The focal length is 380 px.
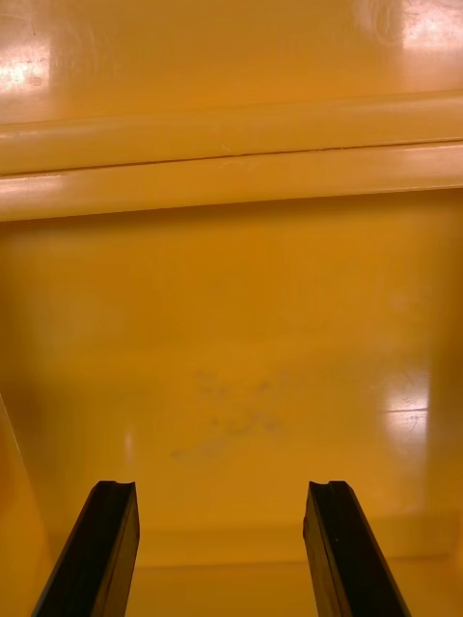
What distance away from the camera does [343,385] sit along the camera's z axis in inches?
9.14

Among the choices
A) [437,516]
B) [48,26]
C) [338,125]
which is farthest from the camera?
[437,516]

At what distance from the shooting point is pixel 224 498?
0.864 ft

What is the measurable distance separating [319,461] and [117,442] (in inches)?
5.27

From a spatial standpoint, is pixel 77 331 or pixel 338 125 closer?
pixel 338 125

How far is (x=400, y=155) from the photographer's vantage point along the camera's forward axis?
0.418 ft

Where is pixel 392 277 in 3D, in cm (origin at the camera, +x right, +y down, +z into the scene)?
(9.3, -1.7, 20.9)

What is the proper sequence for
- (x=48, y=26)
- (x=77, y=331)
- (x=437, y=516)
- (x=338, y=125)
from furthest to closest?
(x=437, y=516)
(x=77, y=331)
(x=48, y=26)
(x=338, y=125)

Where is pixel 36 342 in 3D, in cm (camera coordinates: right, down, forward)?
(-11.0, 2.0, 22.2)

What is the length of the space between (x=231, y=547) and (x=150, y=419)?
125mm

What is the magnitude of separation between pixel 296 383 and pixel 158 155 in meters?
0.157

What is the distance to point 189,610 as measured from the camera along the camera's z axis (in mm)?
263

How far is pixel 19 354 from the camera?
0.224 metres

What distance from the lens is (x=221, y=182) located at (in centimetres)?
13.0

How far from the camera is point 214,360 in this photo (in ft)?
0.741

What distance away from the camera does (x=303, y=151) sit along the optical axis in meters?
0.127

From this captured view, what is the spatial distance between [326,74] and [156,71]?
0.258 feet

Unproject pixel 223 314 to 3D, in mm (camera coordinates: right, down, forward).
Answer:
(0, 4, 216)

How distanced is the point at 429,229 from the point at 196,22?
152 mm

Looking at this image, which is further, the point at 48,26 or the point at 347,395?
the point at 347,395

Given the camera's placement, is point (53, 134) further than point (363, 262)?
No

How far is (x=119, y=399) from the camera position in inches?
9.27

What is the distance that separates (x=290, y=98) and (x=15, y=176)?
12.6 centimetres
